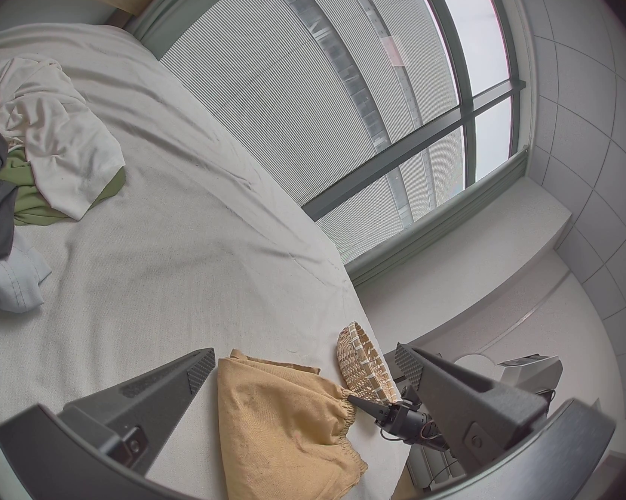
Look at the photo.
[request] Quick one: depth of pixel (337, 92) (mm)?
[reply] 942 millimeters or so.
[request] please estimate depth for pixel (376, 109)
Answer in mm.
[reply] Looks like 1078 millimeters.
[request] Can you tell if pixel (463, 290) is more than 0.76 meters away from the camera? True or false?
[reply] True.
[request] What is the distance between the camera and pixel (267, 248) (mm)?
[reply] Somewhere near 497 millimeters.
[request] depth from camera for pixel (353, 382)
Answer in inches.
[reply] Roughly 15.5 inches from the viewpoint.
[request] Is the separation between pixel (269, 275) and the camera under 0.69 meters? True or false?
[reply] True.
